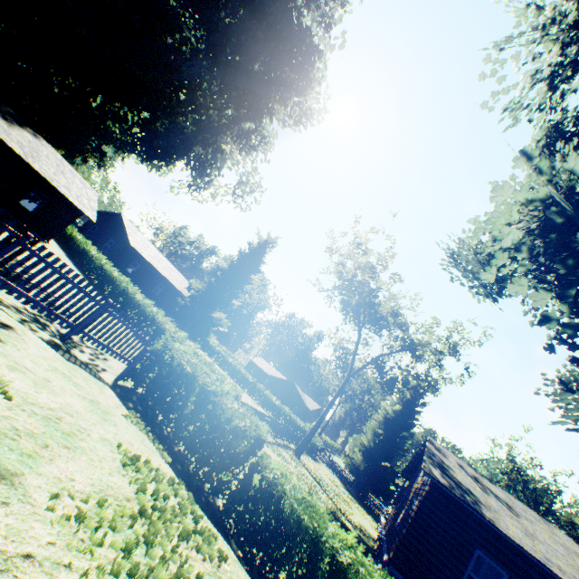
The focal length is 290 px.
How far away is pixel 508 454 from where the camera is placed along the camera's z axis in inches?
1692

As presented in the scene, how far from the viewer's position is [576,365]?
7.89m

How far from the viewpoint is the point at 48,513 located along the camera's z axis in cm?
202

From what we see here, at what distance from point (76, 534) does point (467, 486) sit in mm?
14902

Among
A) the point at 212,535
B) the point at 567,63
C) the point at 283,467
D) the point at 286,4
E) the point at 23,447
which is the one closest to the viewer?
the point at 23,447

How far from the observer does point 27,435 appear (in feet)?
8.61

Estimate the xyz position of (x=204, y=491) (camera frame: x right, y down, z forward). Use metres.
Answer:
(-2.22, 5.26, 7.53)

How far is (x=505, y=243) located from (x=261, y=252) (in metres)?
36.6

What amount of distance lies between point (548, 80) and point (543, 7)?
229cm

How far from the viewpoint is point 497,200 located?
754 centimetres

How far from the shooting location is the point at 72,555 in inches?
71.7

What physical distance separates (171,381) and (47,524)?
24.4 feet

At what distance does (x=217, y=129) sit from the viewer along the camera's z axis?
16.5m

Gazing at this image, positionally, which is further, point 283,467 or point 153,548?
point 283,467

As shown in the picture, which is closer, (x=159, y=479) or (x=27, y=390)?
(x=27, y=390)

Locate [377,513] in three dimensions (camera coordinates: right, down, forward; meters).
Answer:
(9.76, 24.77, 32.03)

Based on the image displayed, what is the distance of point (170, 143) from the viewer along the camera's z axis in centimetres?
1588

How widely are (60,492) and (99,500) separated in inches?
14.8

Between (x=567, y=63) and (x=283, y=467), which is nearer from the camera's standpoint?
(x=283, y=467)

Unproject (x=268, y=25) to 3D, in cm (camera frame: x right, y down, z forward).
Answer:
(-99, -1225, 1345)

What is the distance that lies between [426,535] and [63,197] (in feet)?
97.4

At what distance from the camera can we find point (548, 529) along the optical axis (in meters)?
12.8

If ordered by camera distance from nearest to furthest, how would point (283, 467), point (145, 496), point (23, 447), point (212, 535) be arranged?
point (23, 447) → point (145, 496) → point (212, 535) → point (283, 467)
